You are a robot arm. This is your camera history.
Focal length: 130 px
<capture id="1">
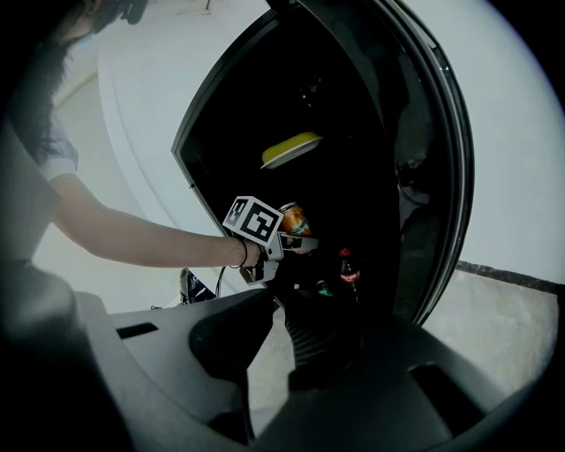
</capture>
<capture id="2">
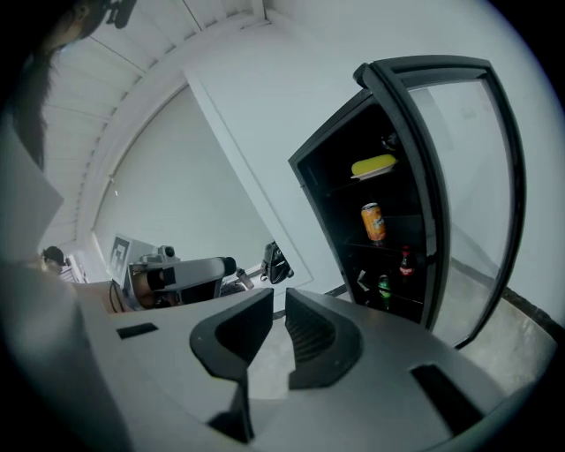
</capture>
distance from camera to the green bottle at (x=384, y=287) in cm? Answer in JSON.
{"value_cm": 53.3}
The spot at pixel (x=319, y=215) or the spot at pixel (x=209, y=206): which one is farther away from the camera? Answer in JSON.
{"value": "spot at pixel (x=209, y=206)"}
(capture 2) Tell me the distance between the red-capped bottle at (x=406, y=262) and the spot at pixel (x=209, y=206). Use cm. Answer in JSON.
{"value_cm": 138.4}
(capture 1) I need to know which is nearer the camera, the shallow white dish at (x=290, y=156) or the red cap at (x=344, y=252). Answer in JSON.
{"value": "shallow white dish"}
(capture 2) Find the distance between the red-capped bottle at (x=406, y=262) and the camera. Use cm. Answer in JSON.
{"value_cm": 34.5}
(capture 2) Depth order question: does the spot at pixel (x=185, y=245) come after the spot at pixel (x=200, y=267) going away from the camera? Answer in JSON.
{"value": true}
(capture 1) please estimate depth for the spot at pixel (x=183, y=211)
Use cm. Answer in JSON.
{"value_cm": 57.1}
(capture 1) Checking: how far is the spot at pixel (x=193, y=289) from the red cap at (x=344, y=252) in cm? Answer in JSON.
{"value_cm": 83.7}
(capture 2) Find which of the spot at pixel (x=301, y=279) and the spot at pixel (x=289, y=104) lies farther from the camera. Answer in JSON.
{"value": "spot at pixel (x=301, y=279)"}
